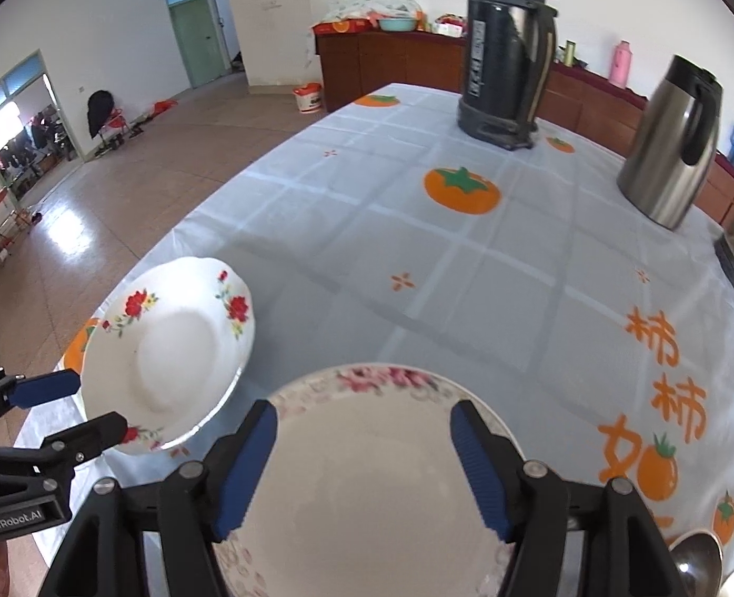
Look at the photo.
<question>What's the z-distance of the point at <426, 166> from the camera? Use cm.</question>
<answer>37.4 cm</answer>
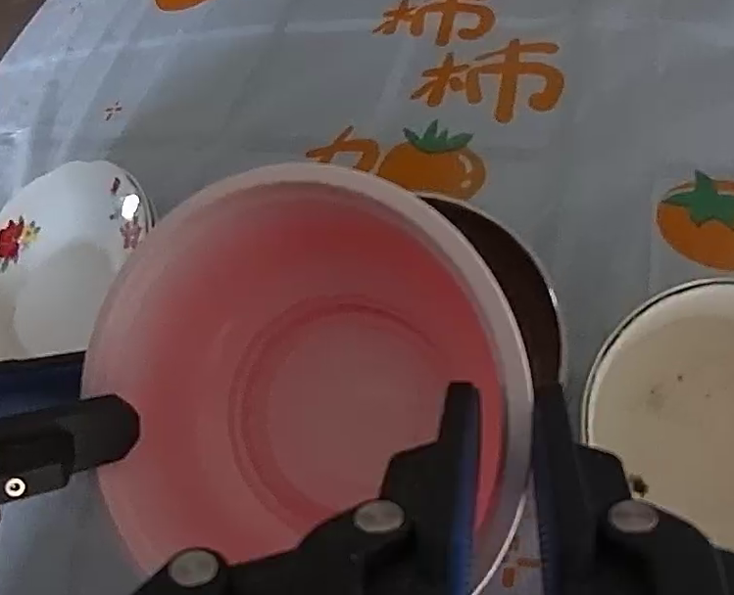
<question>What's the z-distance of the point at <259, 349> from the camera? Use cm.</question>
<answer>18.1 cm</answer>
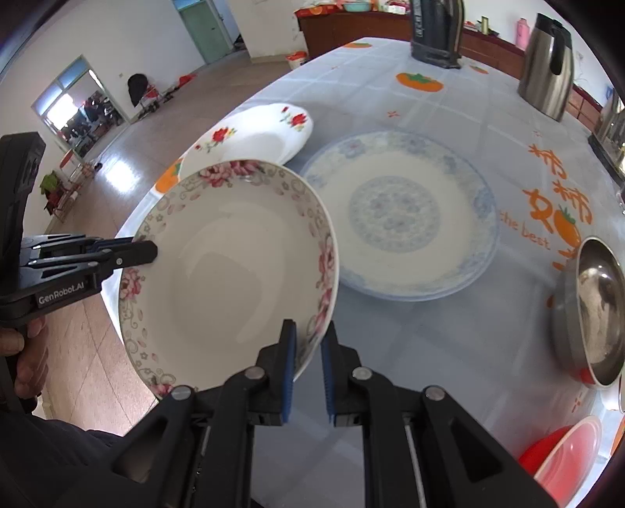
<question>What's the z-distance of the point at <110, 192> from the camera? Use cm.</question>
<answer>216.9 cm</answer>
